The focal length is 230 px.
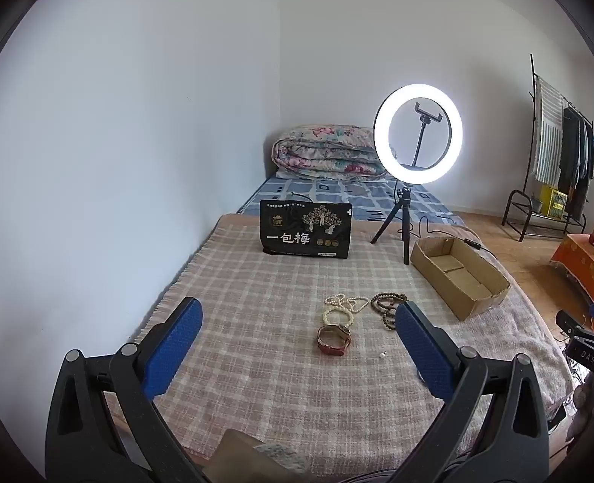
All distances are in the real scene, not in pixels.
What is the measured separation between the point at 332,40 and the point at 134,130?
1.676 m

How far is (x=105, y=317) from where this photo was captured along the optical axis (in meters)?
0.298

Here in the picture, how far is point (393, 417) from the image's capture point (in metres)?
0.246

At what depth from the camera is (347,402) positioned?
280mm

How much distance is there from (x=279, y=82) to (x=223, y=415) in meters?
1.890

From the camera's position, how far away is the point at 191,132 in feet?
1.753

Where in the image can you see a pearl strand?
(346,301)

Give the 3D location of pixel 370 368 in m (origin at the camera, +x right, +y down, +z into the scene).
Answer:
(0.120, 0.209, 0.329)

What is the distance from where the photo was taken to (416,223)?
0.805 metres

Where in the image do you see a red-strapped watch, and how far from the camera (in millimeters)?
(334, 339), 387 millimeters

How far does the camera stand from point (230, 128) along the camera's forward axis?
784 mm

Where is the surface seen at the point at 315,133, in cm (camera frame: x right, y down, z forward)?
(10.5, -61.5, 122.8)

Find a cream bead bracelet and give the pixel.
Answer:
(336, 317)

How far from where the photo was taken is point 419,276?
0.530 meters

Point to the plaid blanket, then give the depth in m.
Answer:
[257, 283], 0.521 m

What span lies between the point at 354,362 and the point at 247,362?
0.582 ft

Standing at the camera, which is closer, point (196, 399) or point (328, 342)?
point (196, 399)

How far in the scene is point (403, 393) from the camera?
0.913 ft

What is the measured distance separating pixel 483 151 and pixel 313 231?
2015 millimetres

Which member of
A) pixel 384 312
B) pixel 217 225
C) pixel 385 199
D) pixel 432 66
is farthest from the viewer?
pixel 432 66
